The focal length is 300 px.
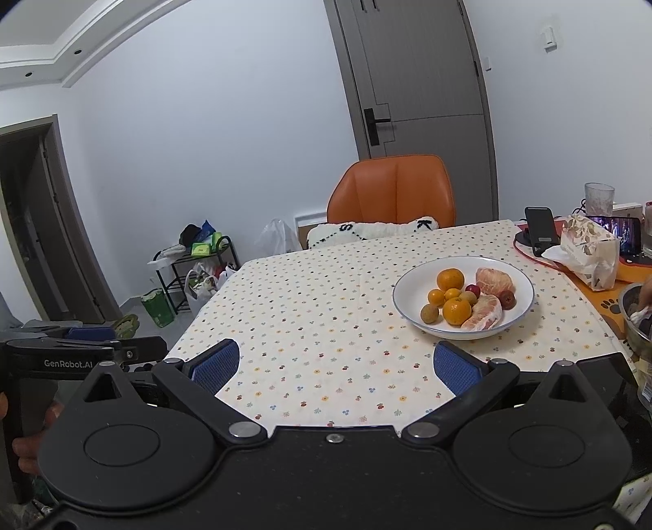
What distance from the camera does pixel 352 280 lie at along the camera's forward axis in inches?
22.44

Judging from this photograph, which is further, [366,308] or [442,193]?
[442,193]

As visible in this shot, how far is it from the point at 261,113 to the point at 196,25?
2.942 ft

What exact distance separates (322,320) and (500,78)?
1.650 meters

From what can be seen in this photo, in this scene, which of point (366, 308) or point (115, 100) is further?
point (115, 100)

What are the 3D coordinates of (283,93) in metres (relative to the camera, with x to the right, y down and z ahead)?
(-0.319, -1.090, 1.639)

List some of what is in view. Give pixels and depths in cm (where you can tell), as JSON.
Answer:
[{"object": "stand", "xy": [540, 230], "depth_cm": 50.3}, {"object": "glass", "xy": [598, 199]}, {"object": "white bowl", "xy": [505, 322]}, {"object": "metal bowl", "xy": [636, 322]}, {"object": "tissue pack", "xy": [591, 253], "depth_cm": 34.4}]

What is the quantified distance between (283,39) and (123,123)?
139.1 centimetres

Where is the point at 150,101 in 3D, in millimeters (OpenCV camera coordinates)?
(-1356, -1234, 1674)

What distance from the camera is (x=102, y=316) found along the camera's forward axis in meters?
2.307

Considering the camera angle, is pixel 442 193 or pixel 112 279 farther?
pixel 112 279

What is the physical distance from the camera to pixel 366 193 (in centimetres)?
105.2

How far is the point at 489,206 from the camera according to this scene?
1.814 meters

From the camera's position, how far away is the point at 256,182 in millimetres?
1902

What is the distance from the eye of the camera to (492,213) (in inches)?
72.08

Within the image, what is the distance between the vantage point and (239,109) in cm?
169.9

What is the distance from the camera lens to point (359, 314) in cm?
46.3

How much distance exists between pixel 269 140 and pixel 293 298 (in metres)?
1.541
